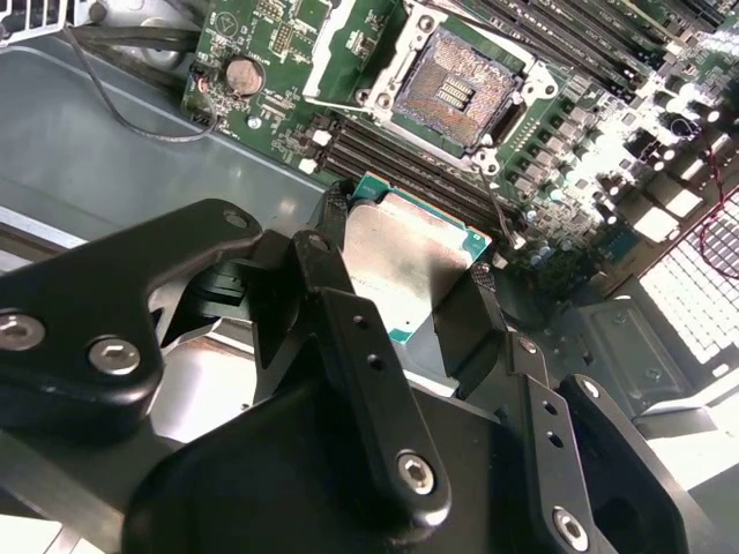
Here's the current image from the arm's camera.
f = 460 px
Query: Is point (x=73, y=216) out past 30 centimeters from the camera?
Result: No.
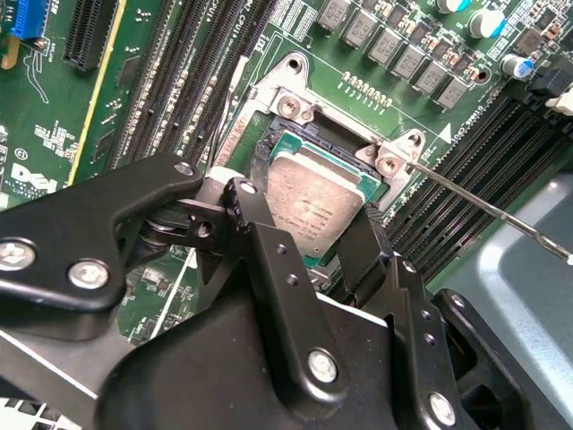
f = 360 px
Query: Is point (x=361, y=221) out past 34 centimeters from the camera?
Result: No.
